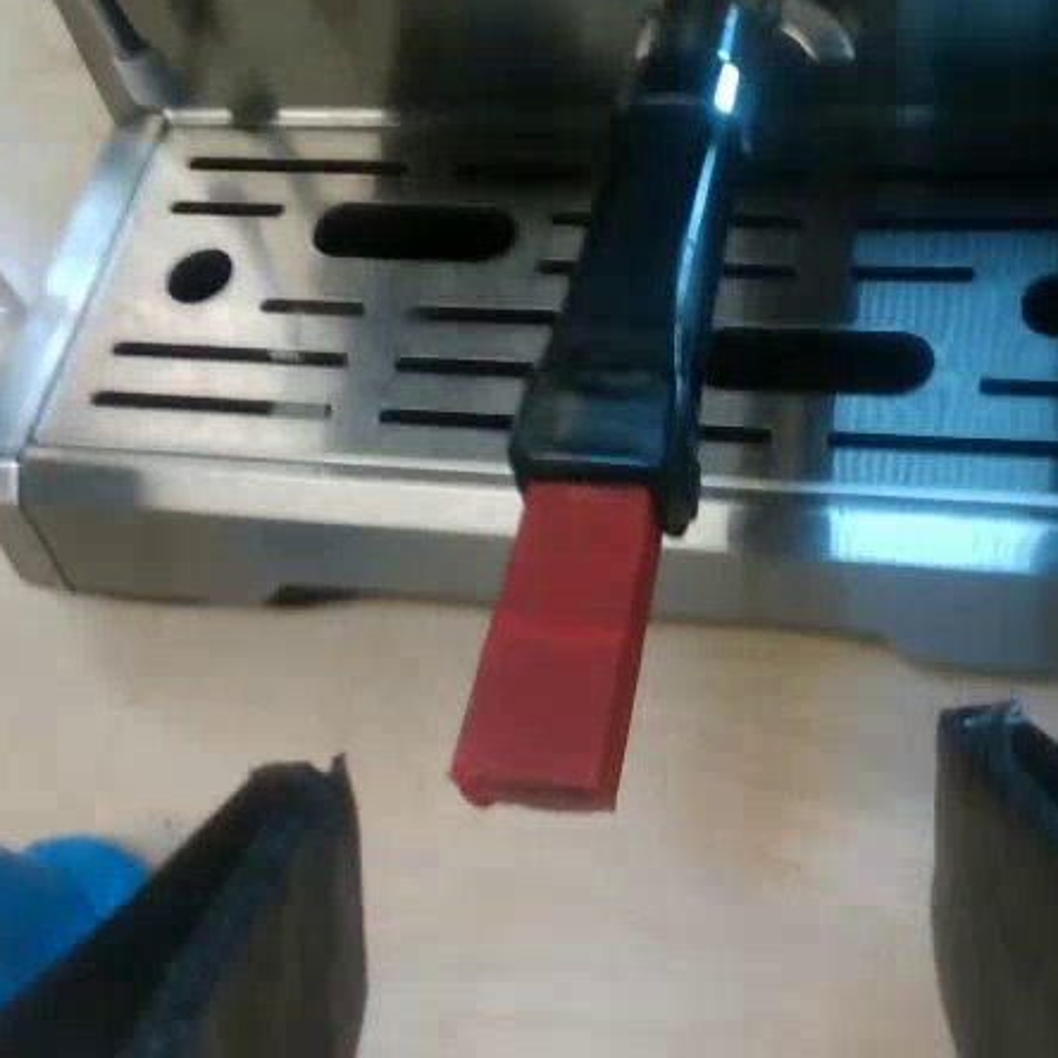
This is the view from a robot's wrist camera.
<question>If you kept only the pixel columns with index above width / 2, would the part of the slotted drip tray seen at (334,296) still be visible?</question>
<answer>no</answer>
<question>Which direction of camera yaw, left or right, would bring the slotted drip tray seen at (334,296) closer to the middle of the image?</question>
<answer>left</answer>
